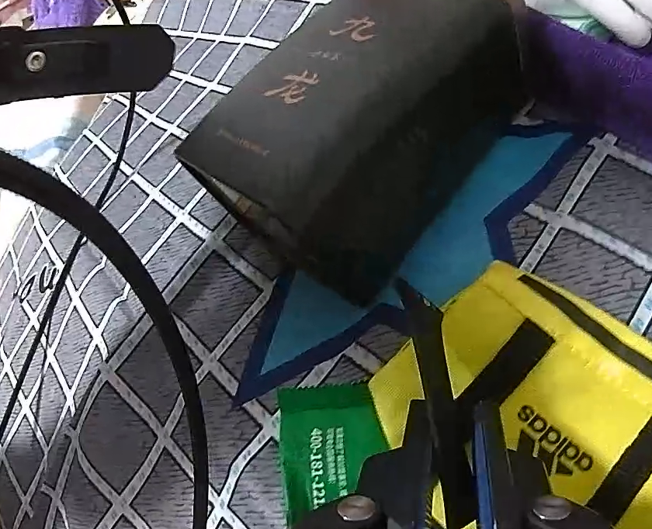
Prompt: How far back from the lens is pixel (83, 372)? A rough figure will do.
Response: The camera is separated from pixel (83, 372) by 23 cm.

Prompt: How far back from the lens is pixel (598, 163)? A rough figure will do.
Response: The camera is separated from pixel (598, 163) by 15 cm.

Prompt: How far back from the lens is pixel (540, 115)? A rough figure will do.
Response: The camera is separated from pixel (540, 115) by 18 cm.

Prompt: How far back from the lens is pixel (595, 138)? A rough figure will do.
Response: The camera is separated from pixel (595, 138) by 16 cm.

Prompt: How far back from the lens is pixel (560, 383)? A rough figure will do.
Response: The camera is separated from pixel (560, 383) by 11 cm.

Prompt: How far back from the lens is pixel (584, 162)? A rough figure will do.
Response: The camera is separated from pixel (584, 162) by 16 cm.

